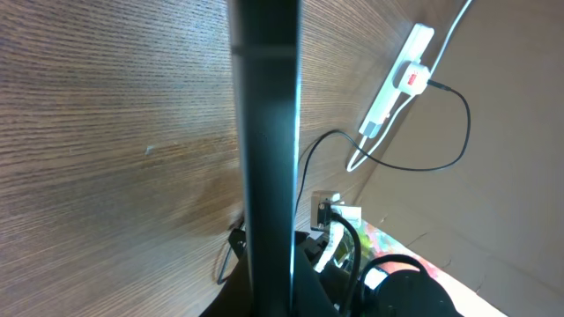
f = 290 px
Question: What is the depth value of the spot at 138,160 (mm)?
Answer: 180 mm

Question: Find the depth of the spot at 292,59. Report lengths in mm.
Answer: 42 mm

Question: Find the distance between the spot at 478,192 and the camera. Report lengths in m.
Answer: 0.793 m

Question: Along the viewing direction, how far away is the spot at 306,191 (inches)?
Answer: 19.3 in

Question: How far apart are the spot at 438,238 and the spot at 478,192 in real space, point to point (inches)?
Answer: 7.4 in

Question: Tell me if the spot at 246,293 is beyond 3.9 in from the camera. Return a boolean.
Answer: false

